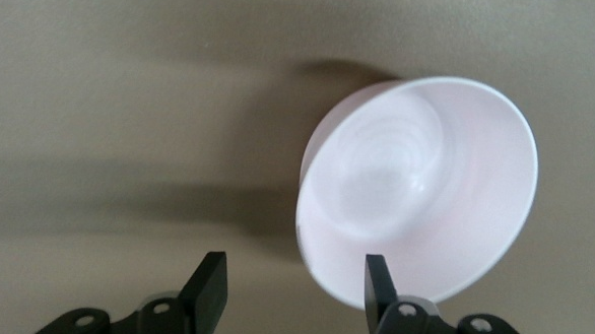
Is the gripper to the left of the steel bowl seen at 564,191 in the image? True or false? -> I can't find the steel bowl in this picture.
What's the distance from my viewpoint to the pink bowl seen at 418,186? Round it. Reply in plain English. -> Roughly 9 inches from the viewpoint.
